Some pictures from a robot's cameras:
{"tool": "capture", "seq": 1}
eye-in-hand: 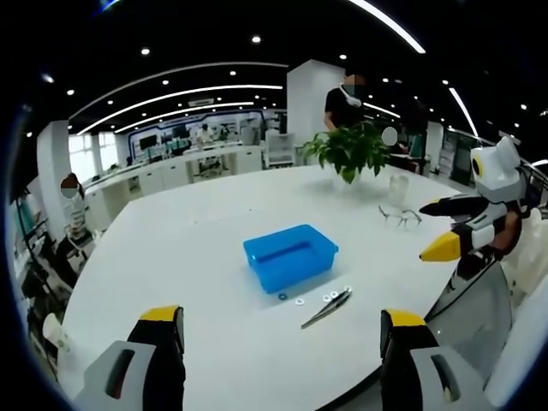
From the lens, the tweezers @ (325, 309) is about 284 mm away.
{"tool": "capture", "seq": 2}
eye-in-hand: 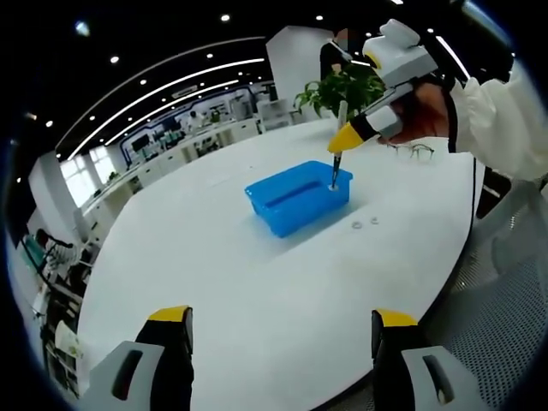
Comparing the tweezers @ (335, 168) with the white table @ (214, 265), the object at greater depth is the white table.
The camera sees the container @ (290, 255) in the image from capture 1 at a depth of 414 mm.
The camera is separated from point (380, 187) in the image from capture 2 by 343 mm.
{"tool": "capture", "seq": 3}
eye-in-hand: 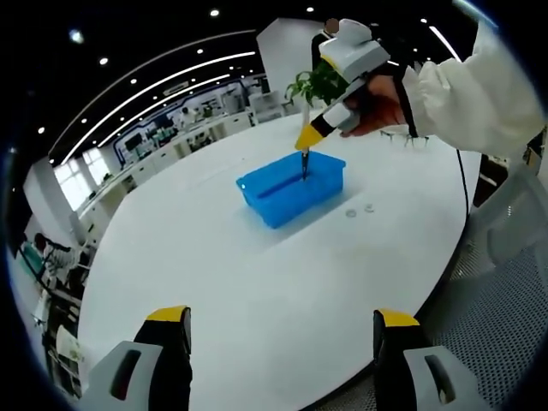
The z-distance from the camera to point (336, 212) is 277 mm.
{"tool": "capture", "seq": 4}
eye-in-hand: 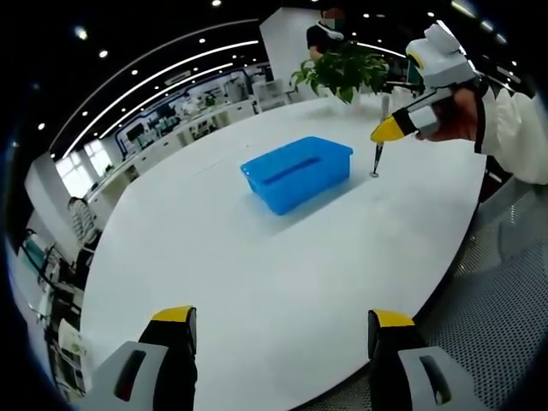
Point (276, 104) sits 2333 mm from the camera.
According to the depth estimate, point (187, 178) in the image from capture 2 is 679 mm from the camera.
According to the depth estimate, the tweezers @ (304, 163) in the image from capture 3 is 259 mm from the camera.
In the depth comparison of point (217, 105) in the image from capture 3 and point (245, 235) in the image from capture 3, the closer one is point (245, 235) in the image from capture 3.
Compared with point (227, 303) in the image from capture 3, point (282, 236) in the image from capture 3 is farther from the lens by 66 mm.
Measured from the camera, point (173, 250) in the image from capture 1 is 429 mm away.
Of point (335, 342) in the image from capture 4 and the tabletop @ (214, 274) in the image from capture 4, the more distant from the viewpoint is the tabletop @ (214, 274) in the image from capture 4.
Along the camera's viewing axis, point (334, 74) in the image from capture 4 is 478 mm out.
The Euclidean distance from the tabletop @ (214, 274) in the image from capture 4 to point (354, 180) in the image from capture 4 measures 271 mm.
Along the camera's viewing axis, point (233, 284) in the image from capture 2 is 232 mm out.
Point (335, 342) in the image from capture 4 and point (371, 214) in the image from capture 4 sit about 175 mm from each other.
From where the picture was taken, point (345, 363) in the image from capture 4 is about 120 mm away.
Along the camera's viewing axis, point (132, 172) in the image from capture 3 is 1831 mm out.
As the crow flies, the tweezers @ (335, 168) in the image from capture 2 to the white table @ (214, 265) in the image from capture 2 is 230 mm.
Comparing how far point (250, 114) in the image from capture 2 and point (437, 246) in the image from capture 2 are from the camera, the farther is point (250, 114) in the image from capture 2.
